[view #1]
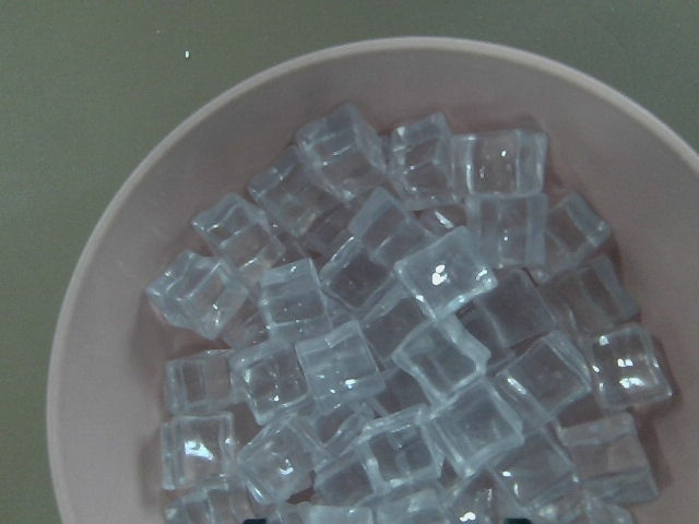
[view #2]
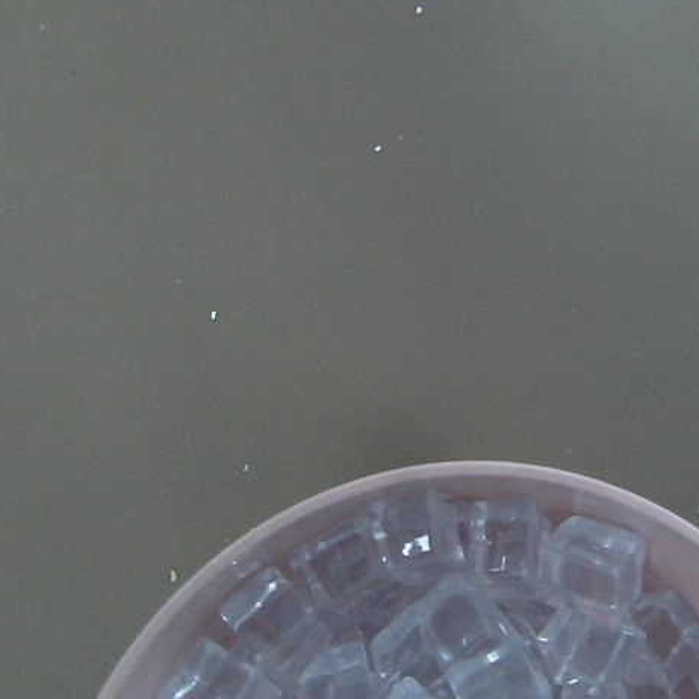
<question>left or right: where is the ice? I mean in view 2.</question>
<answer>Right.</answer>
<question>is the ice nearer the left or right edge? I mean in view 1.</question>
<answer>Left.</answer>
